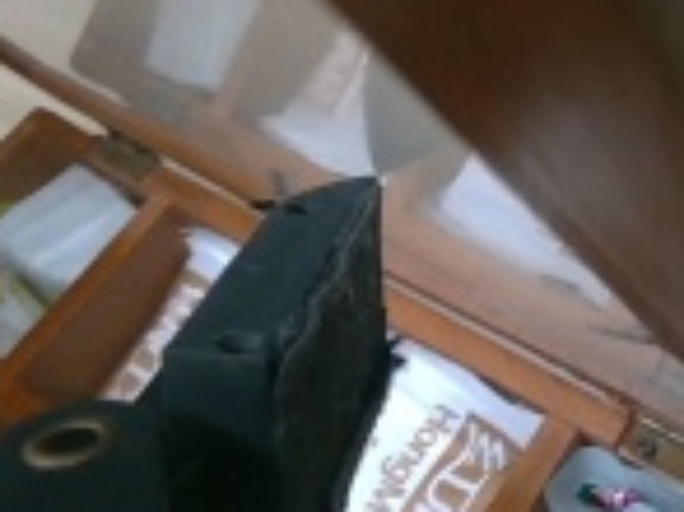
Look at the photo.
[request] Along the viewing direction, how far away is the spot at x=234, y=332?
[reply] 3.0 in
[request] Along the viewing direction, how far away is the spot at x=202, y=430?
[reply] 2.9 in
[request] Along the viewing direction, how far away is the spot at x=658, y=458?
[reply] 7.2 in
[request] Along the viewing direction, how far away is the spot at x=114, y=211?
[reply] 11.4 in
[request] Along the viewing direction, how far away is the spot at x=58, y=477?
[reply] 2.7 in
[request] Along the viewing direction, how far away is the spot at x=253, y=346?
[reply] 2.9 in
